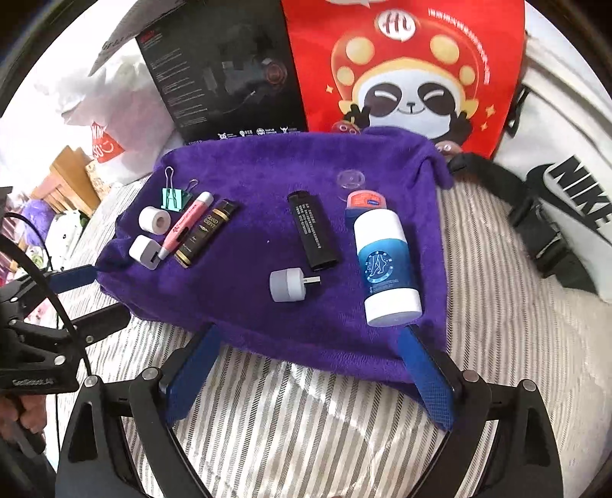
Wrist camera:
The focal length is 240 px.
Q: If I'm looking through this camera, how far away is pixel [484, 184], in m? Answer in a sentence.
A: Looking through the camera, pixel [484, 184] is about 0.20 m away.
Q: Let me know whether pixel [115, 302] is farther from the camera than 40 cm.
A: no
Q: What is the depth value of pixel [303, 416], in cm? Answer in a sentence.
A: From the viewpoint of this photo, pixel [303, 416] is 13 cm away.
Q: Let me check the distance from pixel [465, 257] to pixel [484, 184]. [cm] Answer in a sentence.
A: The distance separating pixel [465, 257] and pixel [484, 184] is roughly 11 cm.
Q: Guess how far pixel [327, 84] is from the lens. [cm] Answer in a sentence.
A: The camera is separated from pixel [327, 84] by 19 cm.
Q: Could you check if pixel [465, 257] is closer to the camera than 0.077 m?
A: no
